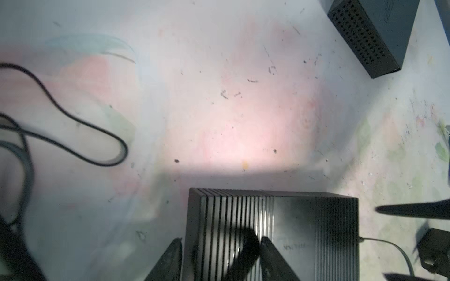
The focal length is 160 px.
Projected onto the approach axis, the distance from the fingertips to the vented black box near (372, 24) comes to 14 cm.
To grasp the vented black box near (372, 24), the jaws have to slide right.
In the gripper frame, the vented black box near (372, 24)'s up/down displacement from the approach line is 13 cm up.
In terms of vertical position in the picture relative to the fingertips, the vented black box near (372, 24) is further up.
